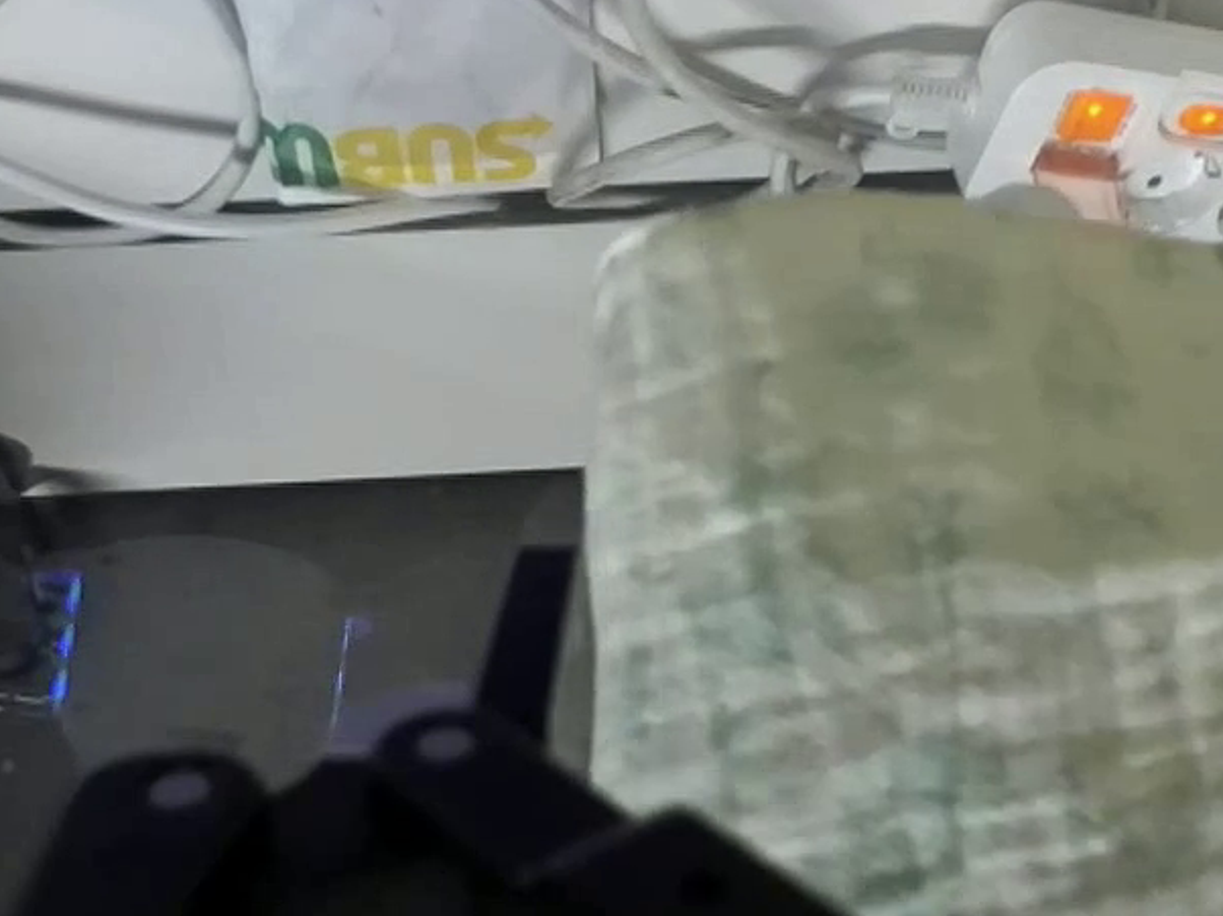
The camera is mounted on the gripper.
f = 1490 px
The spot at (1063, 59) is 0.041 m above the tabletop.
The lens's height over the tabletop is 0.439 m.
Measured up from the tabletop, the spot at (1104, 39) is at 0.030 m.
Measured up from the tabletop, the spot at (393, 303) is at 0.000 m.
